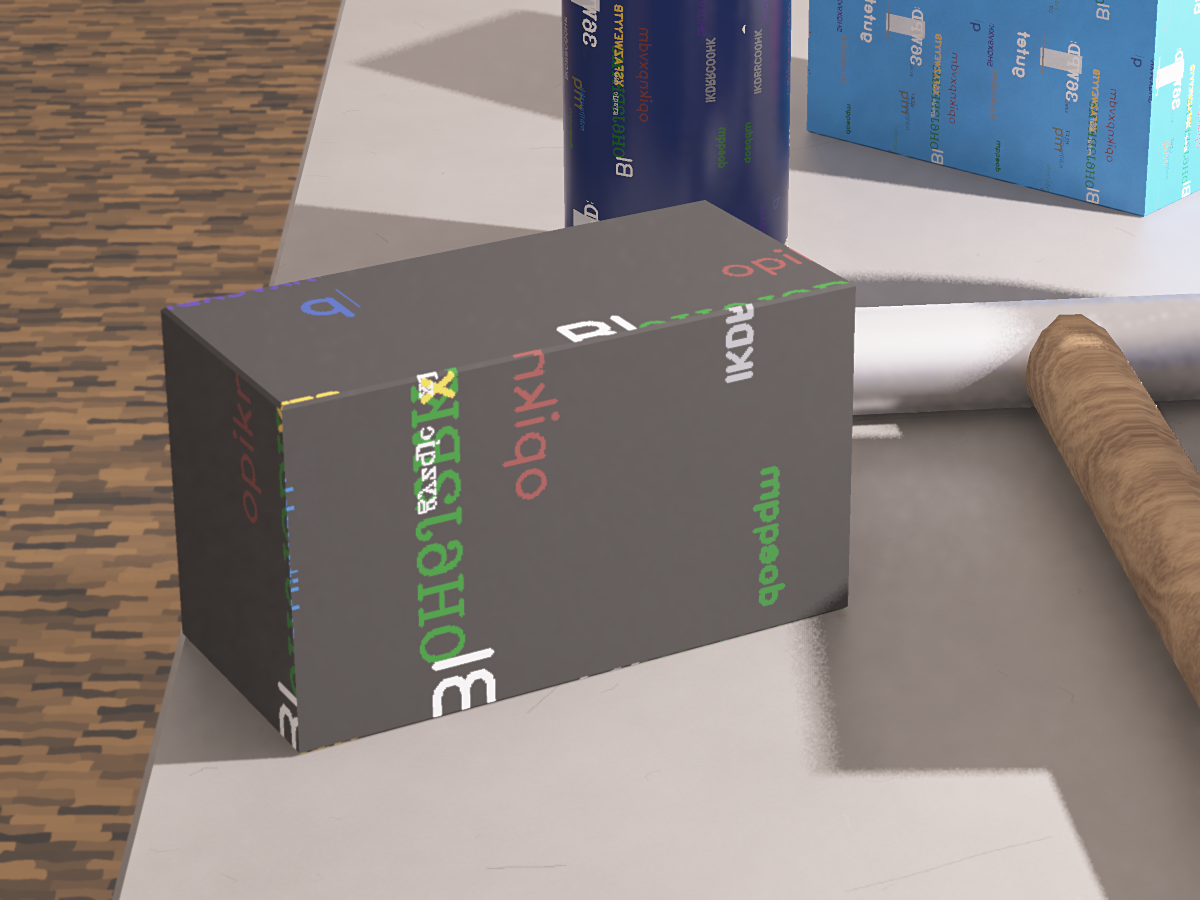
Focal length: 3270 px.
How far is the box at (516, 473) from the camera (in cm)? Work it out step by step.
Physical span ≈ 14.6 cm
Edge pixels: (176, 541), (852, 407)
Apparent span = √((852 - 176)² + (541 - 407)²) = 689 px
Distance = focal length · physical span / apparent span = 3270 · 14.6 / 689 = 69.3 cm
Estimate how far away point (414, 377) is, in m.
0.64
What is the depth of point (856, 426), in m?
0.81
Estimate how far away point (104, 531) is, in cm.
229.7
